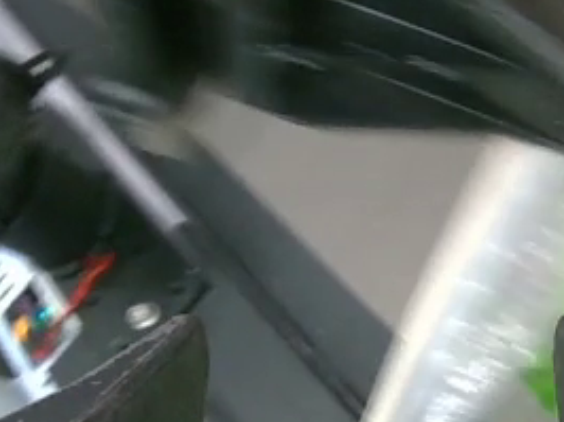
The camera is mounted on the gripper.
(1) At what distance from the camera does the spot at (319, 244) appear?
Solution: 42.5 cm.
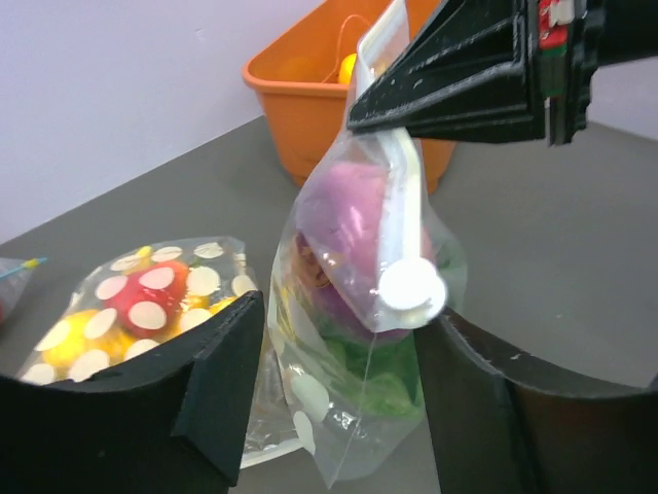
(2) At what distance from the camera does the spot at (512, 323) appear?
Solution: 38.7 cm.
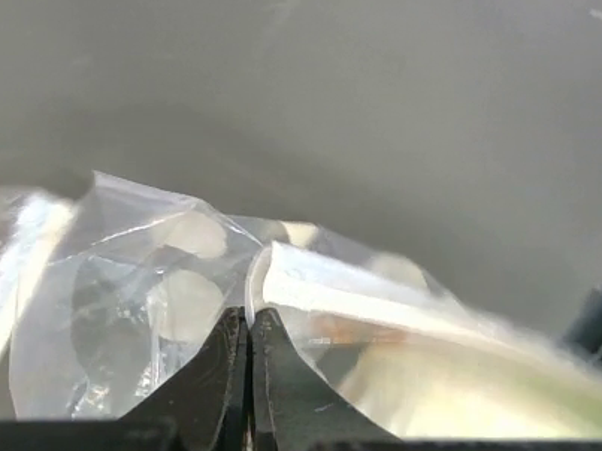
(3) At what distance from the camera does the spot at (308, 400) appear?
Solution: 9.1 cm.
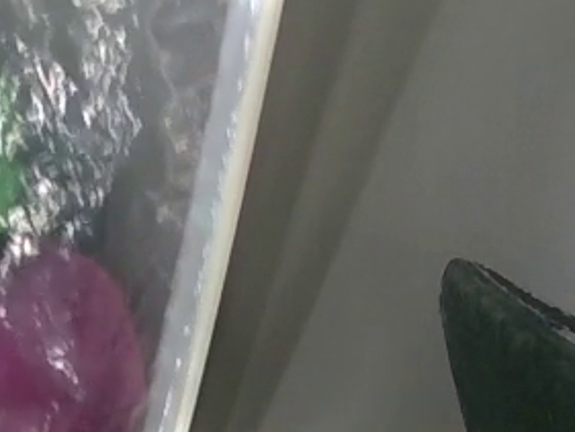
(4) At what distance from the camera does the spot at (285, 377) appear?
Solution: 23.7 cm.
